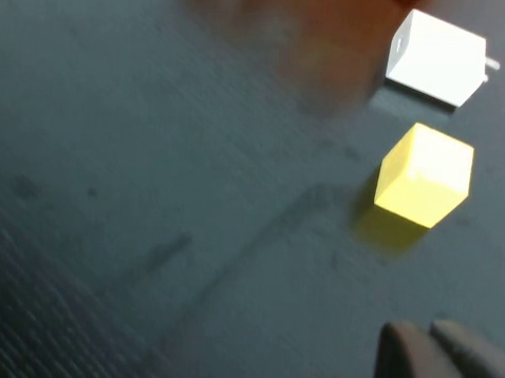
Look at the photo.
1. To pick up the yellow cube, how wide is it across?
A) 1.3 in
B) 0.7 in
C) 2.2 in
C
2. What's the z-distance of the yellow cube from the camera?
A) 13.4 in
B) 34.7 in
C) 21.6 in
A
